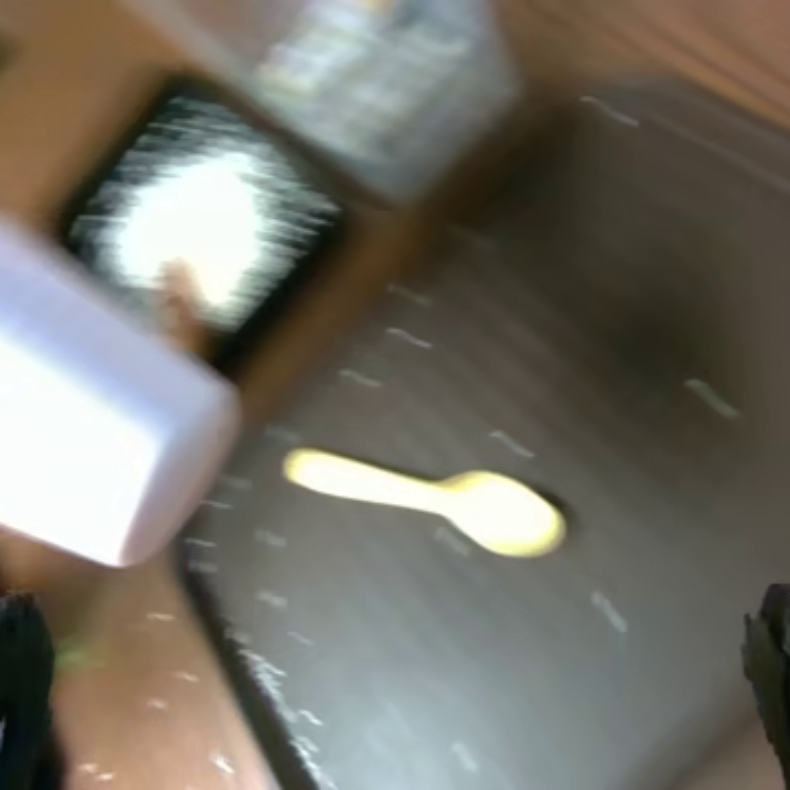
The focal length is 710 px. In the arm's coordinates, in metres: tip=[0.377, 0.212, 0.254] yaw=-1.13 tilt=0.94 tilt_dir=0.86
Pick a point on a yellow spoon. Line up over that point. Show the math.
Yellow spoon: pixel (492, 505)
Going straight down, the gripper lands at: (682, 684)
Gap right in the image ≈ -0.077 m
Gap up in the image ≈ 0.085 m
Image right, in the arm's axes = (cos(yaw), sin(yaw)) = (cos(-1.13), sin(-1.13)) = (0.427, -0.904)
Image up, in the arm's axes = (-sin(yaw), cos(yaw)) = (0.904, 0.427)
Move = gap right * image right + gap up * image up = -0.077 * (0.427, -0.904) + 0.085 * (0.904, 0.427) = (0.044, 0.106) m
Target = tip + move = (0.377, 0.212) + (0.044, 0.106) = (0.421, 0.318) m
Length of the move = sqrt(0.044^2 + 0.106^2) = 0.115 m
Already lined up (within 0.02 m)? 0.115 >= 0.02, so no
